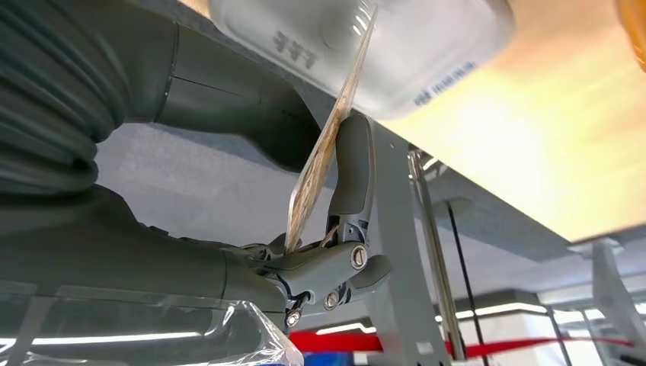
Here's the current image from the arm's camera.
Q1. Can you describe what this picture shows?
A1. A dark robotic hand holds a thin brownish piece near a whitish plastic container on a light wooden surface, with a clear plastic item and a room in the background.

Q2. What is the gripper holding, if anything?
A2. A thin, flat, brownish piece

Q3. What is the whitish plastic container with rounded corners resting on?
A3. A light wooden tabletop

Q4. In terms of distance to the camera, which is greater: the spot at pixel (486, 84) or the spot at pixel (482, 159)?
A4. The spot at pixel (482, 159) is the farther one.

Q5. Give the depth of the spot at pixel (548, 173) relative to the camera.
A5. It's roughly 31.5 centimeters from the lens.

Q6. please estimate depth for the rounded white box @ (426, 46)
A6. Maybe 14.8 centimeters.

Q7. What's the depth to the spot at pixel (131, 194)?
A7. Maybe 174.3 centimeters.

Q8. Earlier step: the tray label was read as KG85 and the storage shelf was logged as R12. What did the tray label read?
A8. KG85

